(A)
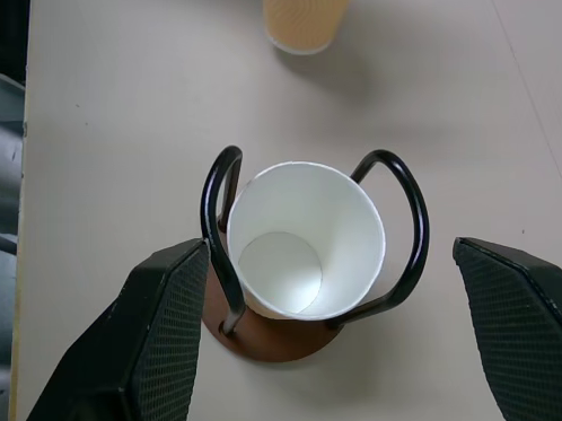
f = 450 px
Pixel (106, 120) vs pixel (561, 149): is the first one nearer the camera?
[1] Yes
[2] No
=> [1] Yes
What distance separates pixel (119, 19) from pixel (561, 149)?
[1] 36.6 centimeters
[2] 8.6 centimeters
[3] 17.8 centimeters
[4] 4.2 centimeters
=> [1] 36.6 centimeters
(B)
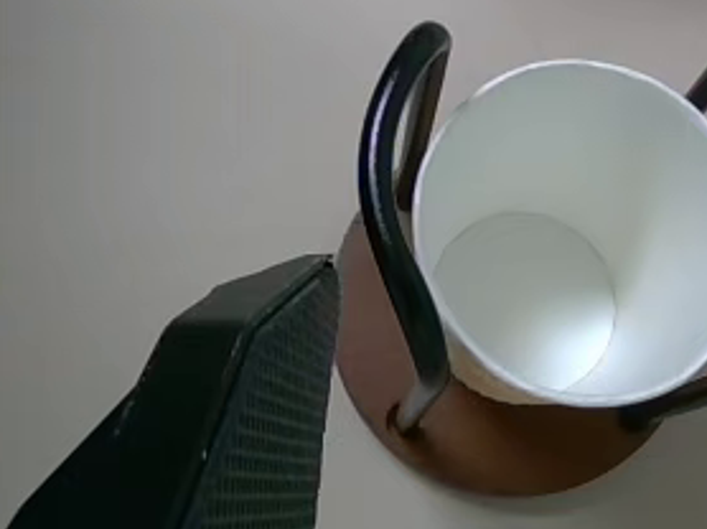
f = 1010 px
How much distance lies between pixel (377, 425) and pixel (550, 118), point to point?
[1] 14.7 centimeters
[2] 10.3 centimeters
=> [2] 10.3 centimeters
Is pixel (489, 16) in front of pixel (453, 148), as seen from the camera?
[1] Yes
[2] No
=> [2] No
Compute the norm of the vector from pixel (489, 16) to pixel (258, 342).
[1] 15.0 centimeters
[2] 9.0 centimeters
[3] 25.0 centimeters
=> [3] 25.0 centimeters
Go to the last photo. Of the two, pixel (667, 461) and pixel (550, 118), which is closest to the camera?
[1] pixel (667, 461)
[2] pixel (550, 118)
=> [2] pixel (550, 118)
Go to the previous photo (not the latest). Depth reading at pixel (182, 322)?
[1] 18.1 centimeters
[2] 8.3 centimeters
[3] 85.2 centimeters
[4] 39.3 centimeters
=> [2] 8.3 centimeters
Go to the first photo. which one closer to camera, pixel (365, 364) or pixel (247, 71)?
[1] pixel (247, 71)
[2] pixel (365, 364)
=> [2] pixel (365, 364)
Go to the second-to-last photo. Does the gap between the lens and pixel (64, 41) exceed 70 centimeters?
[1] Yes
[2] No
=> [2] No
